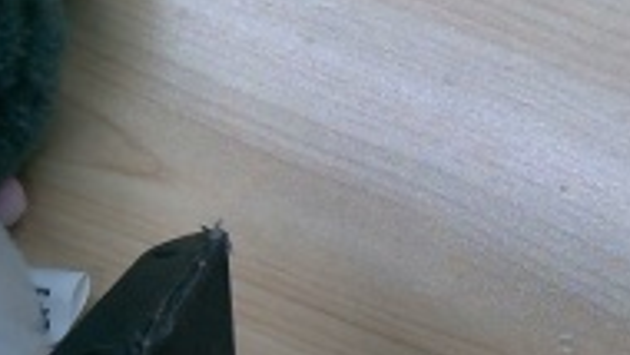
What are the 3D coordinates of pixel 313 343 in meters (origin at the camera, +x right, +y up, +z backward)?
(0.000, -0.032, -0.137)

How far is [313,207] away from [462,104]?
0.124 ft

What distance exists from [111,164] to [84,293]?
2.7cm

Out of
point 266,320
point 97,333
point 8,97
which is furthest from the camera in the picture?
point 266,320

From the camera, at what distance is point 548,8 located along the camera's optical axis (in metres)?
0.155

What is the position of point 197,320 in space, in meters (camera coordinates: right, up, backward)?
(-0.013, -0.017, -0.085)

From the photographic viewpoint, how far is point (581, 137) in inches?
5.79

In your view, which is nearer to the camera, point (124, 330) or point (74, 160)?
point (124, 330)

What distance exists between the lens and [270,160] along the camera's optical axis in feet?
0.481

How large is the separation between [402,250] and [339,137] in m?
0.026

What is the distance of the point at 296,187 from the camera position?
0.476 feet

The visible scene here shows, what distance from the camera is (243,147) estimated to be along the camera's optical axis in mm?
148

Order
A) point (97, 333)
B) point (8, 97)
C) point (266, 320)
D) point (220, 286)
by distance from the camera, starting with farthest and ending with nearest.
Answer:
point (266, 320) → point (8, 97) → point (220, 286) → point (97, 333)

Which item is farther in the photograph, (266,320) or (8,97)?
(266,320)

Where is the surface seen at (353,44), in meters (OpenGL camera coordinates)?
(0.008, 0.027, -0.153)

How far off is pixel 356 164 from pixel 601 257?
0.053 meters

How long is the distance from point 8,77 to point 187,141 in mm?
40

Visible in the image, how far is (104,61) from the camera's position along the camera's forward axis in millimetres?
153

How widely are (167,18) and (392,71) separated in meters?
0.047

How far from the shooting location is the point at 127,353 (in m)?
0.068

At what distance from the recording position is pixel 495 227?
14.2 cm

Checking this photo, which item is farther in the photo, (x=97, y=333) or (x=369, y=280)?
(x=369, y=280)

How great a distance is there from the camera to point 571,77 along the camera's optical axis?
15.1 cm
